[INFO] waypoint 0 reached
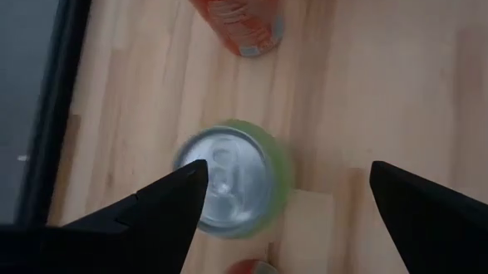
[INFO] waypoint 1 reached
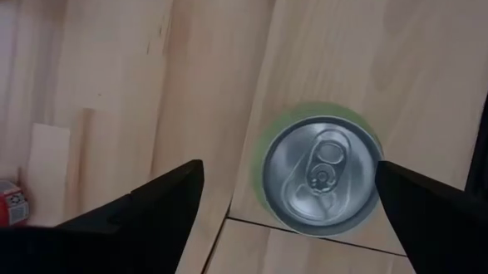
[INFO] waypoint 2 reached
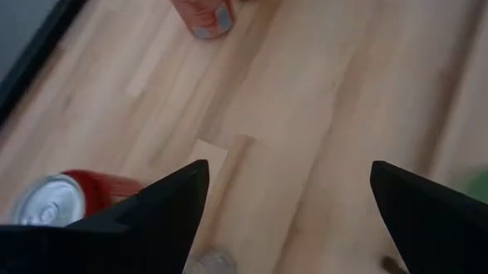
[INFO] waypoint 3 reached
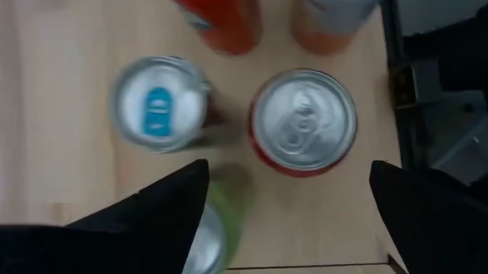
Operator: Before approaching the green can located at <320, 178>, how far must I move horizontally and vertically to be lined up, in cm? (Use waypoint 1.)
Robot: 1.3 cm to the right; 0.5 cm down
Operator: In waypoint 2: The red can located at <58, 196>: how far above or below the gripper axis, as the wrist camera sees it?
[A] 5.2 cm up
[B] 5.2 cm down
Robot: B
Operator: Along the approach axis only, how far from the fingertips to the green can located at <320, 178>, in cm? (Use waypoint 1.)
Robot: 0.5 cm
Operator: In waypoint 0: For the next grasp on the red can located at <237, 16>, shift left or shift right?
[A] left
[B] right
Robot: A
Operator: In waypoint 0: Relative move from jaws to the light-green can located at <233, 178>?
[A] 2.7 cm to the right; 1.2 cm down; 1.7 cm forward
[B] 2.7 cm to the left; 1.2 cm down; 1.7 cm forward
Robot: B
